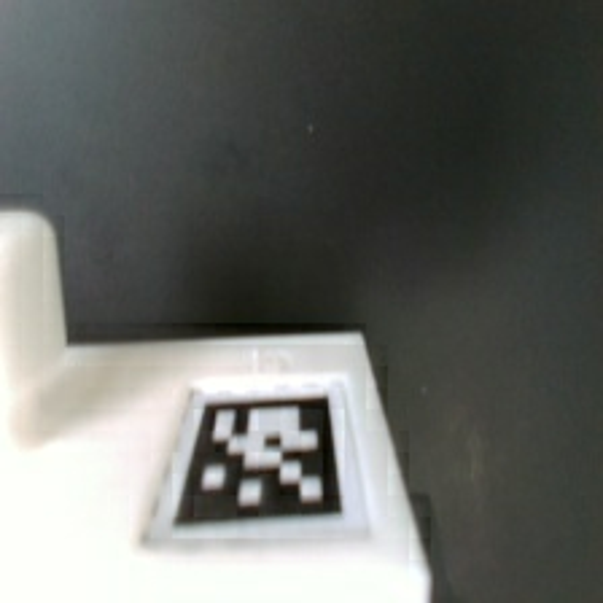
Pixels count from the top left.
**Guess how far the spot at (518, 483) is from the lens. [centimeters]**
11.7

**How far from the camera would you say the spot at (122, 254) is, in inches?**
3.9

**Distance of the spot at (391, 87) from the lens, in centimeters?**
9.8

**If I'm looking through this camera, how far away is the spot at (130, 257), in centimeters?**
9.9

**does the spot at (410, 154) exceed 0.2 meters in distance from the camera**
no

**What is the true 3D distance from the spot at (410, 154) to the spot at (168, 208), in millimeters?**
57

